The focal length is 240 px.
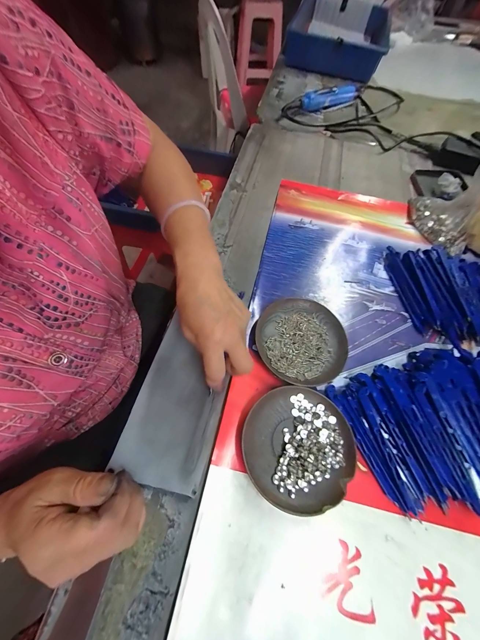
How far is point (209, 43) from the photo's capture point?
919 mm

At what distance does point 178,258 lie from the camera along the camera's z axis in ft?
0.840

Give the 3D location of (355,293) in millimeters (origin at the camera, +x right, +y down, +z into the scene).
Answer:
(176, -40, 364)

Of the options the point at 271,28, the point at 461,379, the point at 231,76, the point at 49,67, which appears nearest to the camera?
the point at 49,67

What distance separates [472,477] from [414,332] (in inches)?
6.80

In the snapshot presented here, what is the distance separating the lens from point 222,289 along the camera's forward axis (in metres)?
0.263

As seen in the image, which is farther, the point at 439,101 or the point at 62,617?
the point at 439,101

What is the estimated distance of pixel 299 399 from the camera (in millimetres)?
273

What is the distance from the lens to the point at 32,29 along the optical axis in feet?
0.524

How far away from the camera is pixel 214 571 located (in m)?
0.211

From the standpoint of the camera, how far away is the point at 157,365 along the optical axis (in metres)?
0.281

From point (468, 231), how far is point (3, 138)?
1.909 feet

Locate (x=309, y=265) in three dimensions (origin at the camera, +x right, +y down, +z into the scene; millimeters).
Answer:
(111, -87, 381)

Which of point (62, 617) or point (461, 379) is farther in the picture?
point (461, 379)

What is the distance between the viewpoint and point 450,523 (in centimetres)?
24.0

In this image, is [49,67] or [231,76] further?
[231,76]

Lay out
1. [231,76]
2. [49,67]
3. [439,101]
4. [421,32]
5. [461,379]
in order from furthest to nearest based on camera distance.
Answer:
[421,32] > [231,76] > [439,101] > [461,379] > [49,67]

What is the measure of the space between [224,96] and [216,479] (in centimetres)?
145.3

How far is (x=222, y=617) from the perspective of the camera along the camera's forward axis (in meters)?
0.199

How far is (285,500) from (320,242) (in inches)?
14.20

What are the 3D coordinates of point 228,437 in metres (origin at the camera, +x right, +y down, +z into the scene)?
(-0.012, 0.128, 0.260)

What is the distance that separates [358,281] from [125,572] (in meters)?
0.435
